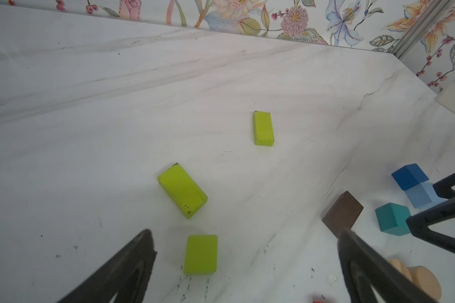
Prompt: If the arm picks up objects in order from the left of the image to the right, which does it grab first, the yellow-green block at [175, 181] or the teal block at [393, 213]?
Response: the yellow-green block

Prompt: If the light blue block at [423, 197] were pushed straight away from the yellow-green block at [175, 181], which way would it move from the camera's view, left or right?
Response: right

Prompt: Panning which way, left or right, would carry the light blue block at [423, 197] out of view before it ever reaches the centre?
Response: left

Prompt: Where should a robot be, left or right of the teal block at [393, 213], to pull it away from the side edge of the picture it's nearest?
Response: left

